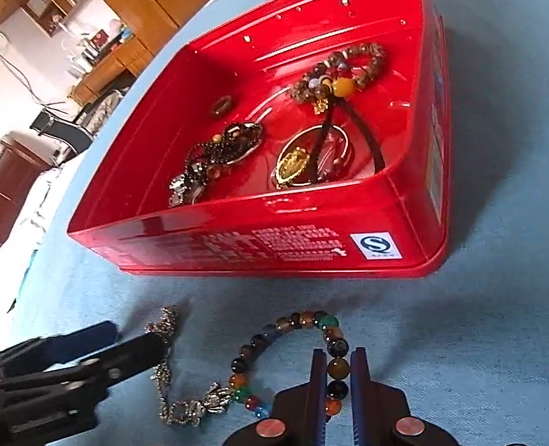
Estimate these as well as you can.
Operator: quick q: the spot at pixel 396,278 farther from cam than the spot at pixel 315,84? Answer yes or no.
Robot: no
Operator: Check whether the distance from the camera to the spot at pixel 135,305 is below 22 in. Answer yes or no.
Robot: yes
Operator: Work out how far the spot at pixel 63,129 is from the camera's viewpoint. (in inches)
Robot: 78.1
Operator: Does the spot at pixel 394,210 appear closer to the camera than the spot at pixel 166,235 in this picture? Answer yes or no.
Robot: yes
